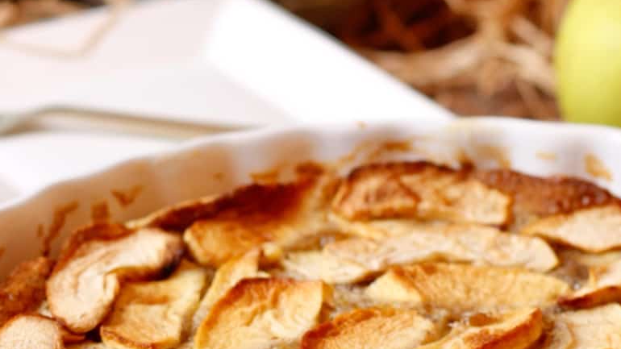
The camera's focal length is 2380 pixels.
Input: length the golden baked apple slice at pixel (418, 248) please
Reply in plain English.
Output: Somewhere around 7 cm.
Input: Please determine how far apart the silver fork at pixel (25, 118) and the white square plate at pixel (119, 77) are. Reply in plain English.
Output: Roughly 6 cm.
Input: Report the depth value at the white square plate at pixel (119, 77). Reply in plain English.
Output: 78 cm or so.
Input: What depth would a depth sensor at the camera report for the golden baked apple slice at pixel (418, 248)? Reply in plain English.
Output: It's roughly 62 cm from the lens.
